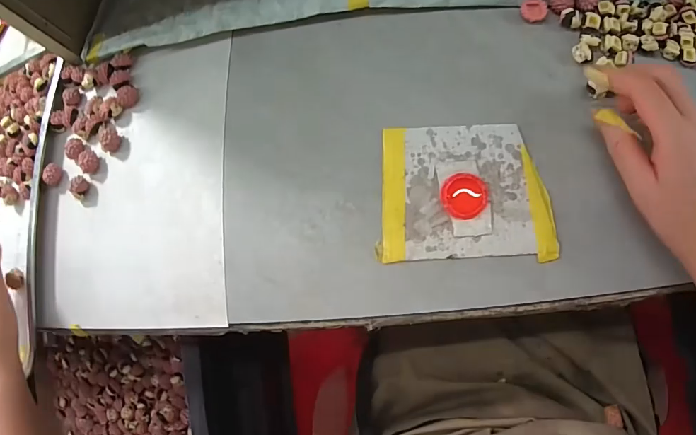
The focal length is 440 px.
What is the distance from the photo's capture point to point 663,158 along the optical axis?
20.2 cm

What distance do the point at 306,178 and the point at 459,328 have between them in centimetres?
22.3

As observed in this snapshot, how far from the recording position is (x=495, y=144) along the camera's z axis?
10.95 inches

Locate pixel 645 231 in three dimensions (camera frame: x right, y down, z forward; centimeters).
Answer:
(20.3, 0.6, 24.9)

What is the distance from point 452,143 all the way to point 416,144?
0.079 feet

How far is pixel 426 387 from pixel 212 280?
223 mm

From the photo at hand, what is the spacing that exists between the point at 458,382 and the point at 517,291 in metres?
0.163

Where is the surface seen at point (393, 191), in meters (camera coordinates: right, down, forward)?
(0.030, -0.017, 0.286)

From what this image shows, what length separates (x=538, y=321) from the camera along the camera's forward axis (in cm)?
37.3

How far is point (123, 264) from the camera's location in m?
0.325

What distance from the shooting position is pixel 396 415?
38.9cm

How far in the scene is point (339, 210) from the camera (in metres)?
0.295

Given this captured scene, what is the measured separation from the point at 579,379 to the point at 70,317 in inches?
18.93

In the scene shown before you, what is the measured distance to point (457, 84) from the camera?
0.954 ft

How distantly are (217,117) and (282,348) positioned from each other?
348mm

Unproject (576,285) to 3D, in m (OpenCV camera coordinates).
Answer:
(0.149, 0.044, 0.255)

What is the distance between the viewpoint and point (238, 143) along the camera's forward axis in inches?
12.55

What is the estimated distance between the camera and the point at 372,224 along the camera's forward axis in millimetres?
289
